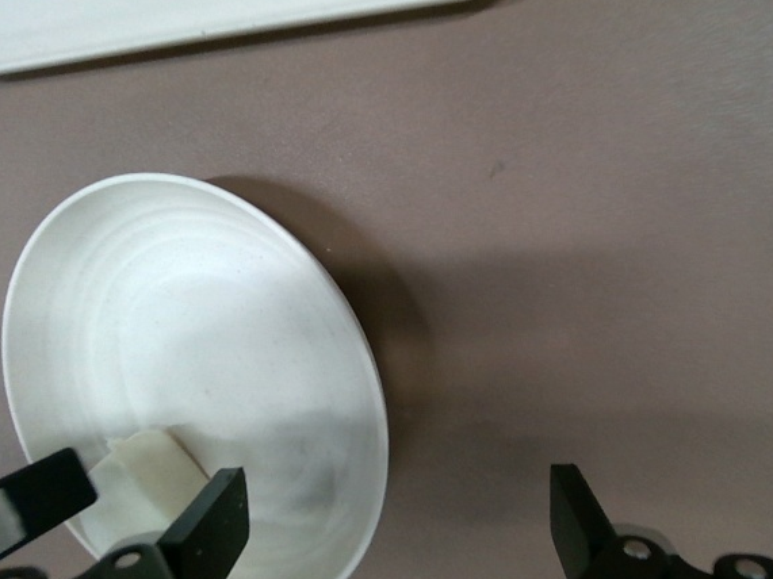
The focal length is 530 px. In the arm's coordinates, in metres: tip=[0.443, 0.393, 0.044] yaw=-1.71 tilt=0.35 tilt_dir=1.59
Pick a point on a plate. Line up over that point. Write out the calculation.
Plate: pixel (167, 310)
Spot straight below the gripper: (444, 418)
Gap right in the image ~ -0.132 m
Gap up in the image ~ 0.036 m
Image right, in the arm's axes = (cos(yaw), sin(yaw)) = (cos(-1.71), sin(-1.71)) = (-0.139, -0.990)
Image up, in the arm's axes = (-sin(yaw), cos(yaw)) = (0.990, -0.139)
Move = gap right * image right + gap up * image up = -0.132 * (-0.139, -0.990) + 0.036 * (0.990, -0.139) = (0.054, 0.126) m
New position = tip + move = (0.443, 0.393) + (0.054, 0.126) = (0.497, 0.519) m
Length of the move = sqrt(0.054**2 + 0.126**2) = 0.137 m
Lined up already (within 0.02 m)? 0.137 >= 0.02, so no
